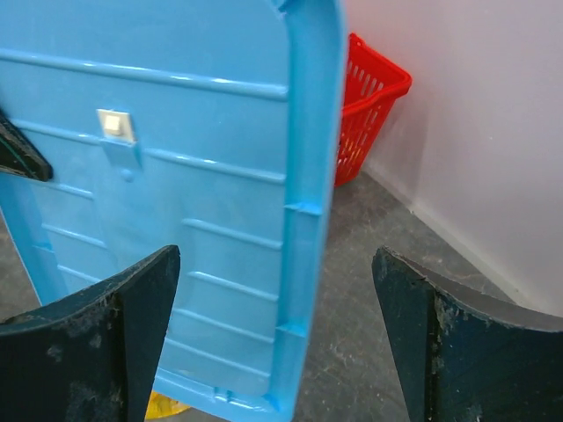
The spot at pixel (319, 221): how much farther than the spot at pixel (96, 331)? 0.095m
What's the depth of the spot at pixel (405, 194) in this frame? 0.706m
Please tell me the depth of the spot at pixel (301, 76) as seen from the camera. 0.149m
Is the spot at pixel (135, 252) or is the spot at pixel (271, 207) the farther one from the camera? The spot at pixel (135, 252)
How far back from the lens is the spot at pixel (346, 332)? 0.527m
